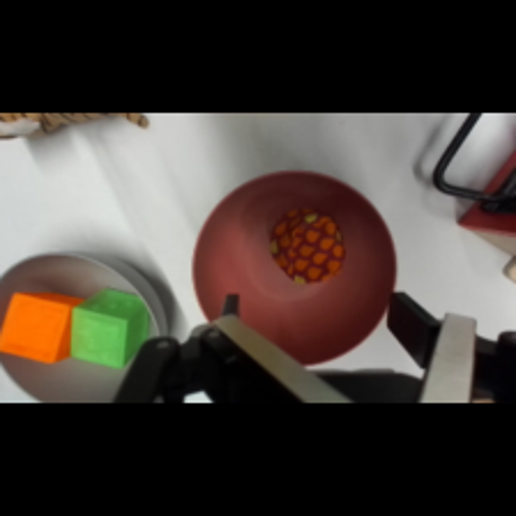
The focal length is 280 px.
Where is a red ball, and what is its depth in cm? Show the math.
Position in the image: (307, 245)
Opposite edges: (270, 246), (342, 246)
Apparent size = 342 - 270 = 72 px
Real size ≈ 6.7 cm
Depth = focal length × real size / apparent size = 280 × 6.7 / 72 = 26.1 cm
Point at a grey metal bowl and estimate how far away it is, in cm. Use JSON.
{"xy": [155, 293], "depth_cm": 29.3}
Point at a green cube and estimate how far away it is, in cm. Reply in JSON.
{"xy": [107, 328], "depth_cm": 27.4}
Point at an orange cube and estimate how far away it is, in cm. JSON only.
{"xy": [38, 325], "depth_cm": 26.4}
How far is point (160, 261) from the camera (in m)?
0.311
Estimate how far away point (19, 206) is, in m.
0.308
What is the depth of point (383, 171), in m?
0.271
